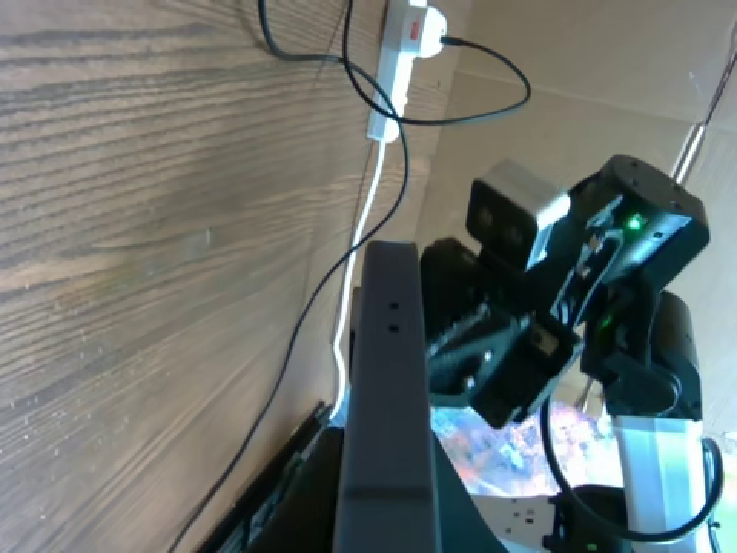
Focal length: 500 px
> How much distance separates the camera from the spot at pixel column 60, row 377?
26.7 centimeters
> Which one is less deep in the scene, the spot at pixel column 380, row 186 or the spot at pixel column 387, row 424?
the spot at pixel column 387, row 424
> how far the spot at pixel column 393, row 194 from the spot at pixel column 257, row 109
45.3 centimeters
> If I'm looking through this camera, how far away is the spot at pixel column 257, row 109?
36.5 centimeters
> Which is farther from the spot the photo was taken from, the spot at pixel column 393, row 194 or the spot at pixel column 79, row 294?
the spot at pixel column 393, row 194
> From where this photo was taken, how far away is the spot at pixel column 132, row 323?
30.9 centimeters
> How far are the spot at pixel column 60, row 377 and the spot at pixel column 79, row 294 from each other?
4.7 centimeters
